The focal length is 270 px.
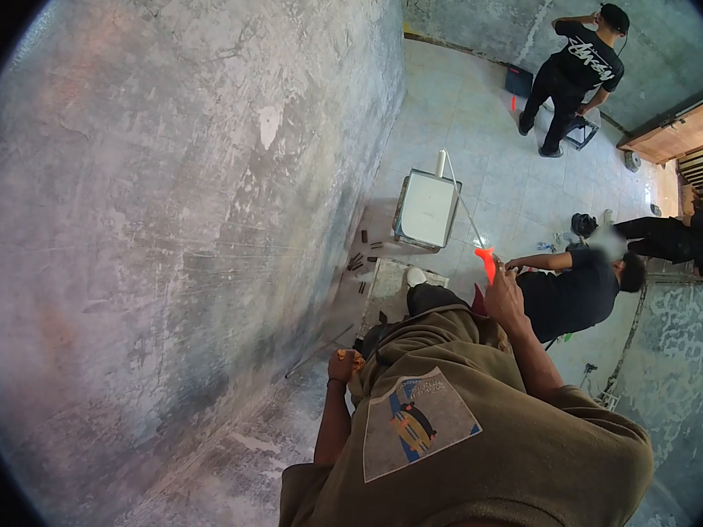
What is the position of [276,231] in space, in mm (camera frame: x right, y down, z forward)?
(-256, -109, 892)

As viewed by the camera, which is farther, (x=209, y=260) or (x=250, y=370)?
(x=250, y=370)

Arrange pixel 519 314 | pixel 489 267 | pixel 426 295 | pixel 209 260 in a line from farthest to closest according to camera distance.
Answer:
pixel 426 295 > pixel 209 260 > pixel 489 267 > pixel 519 314

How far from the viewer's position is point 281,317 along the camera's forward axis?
3.825ft

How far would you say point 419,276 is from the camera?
1.301m

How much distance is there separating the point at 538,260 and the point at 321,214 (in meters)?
1.046

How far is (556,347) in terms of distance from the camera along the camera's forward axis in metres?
1.857

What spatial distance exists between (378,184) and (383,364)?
1.809m

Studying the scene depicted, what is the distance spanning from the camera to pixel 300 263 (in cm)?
120.6

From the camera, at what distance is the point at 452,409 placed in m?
0.242

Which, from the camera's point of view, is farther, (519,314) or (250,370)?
(250,370)

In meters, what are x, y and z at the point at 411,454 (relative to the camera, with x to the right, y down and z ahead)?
(0.054, 0.182, 0.206)

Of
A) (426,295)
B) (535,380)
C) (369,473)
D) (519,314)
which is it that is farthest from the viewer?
(426,295)

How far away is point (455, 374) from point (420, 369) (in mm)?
66

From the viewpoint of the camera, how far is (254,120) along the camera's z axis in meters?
0.563

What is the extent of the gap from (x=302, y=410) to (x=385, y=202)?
1611 mm

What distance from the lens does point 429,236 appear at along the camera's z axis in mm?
1350

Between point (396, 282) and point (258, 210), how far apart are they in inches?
32.53

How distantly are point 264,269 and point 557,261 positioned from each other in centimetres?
119.6

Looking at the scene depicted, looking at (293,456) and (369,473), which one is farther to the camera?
(293,456)

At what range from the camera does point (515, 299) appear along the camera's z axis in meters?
0.438

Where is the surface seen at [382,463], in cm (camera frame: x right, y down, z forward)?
(2.7, 19.7, 21.1)

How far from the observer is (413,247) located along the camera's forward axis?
2062 millimetres
